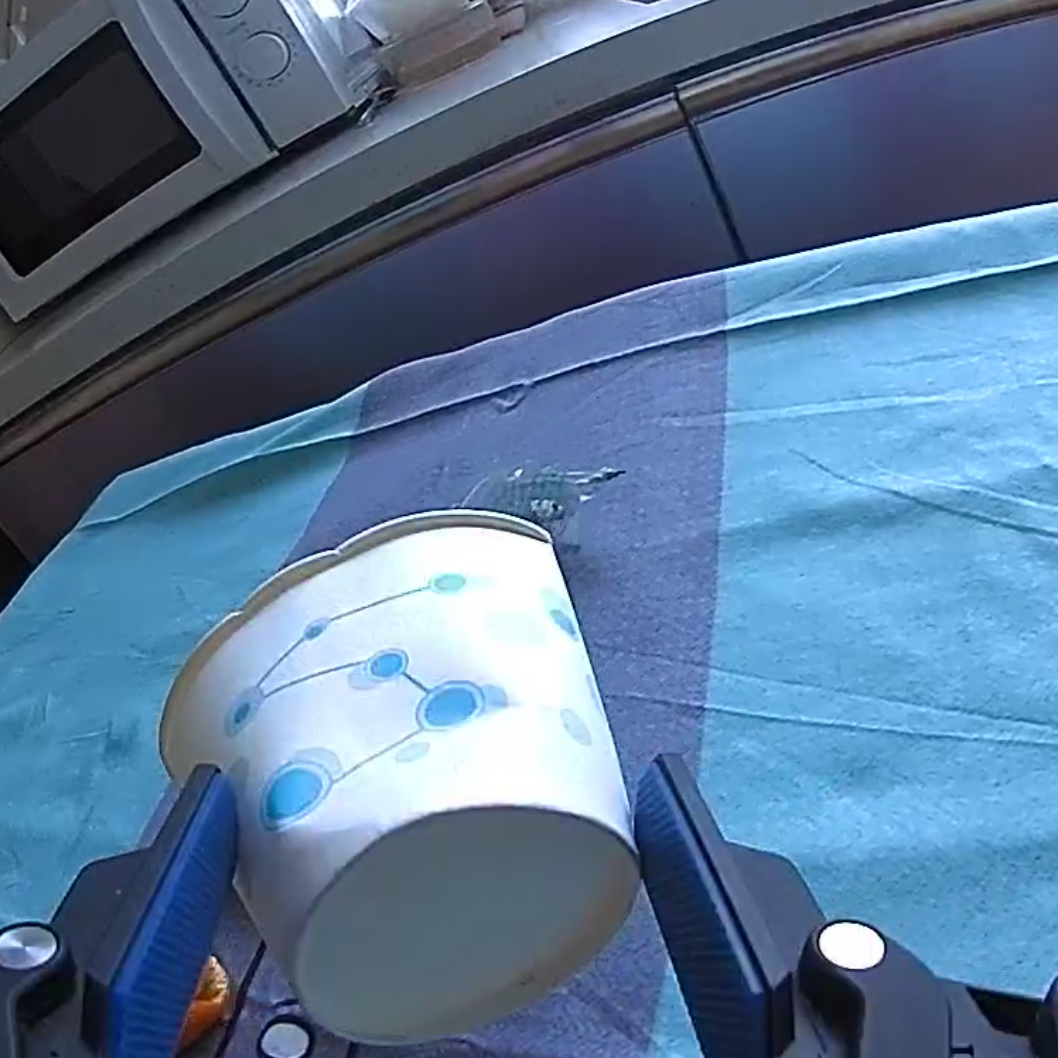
Q: the white paper cup at 396,709 how wide
A: 5.4 cm
Q: What distance separates the microwave from the camera?
A: 67.6 cm
